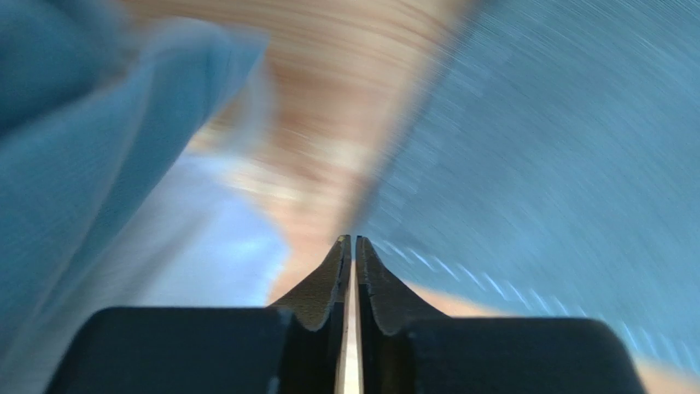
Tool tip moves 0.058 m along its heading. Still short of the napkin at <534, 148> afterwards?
Yep
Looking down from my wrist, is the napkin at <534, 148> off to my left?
Nope
